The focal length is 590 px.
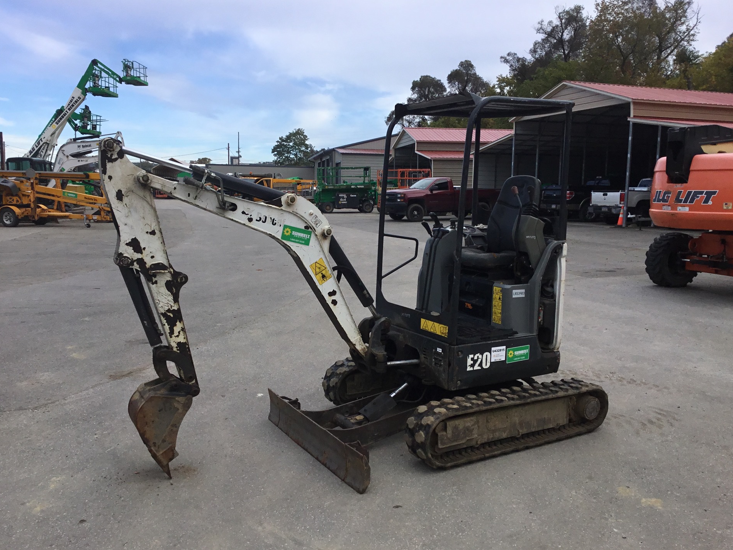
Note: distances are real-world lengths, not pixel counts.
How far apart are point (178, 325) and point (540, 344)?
2872 mm

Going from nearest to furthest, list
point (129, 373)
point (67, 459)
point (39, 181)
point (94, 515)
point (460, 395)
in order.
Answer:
point (94, 515)
point (67, 459)
point (460, 395)
point (129, 373)
point (39, 181)

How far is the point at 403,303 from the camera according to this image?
901 centimetres

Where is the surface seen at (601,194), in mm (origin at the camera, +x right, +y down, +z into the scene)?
(9905, -3402, 24770)

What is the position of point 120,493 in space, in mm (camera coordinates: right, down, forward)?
(-1540, 1366, 3693)

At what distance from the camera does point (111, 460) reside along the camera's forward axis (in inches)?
162

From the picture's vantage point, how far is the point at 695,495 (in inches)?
146

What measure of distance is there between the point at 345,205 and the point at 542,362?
32762 millimetres

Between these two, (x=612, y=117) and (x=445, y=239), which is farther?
(x=612, y=117)

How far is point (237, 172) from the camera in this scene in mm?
61183

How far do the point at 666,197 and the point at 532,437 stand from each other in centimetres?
678

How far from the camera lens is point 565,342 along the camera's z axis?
23.5ft

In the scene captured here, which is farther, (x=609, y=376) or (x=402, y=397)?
(x=609, y=376)

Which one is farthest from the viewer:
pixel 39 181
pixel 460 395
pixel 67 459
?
pixel 39 181

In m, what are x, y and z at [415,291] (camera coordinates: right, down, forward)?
(0.87, 0.30, 10.34)

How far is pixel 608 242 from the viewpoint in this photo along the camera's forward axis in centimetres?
1780

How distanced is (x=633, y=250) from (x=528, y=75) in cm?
5214

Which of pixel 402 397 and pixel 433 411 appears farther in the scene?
pixel 402 397

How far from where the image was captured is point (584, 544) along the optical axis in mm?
3191

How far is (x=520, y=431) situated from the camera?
432 centimetres

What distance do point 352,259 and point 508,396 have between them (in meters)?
10.0

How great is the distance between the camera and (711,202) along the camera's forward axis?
29.2 ft

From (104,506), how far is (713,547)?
11.3 ft
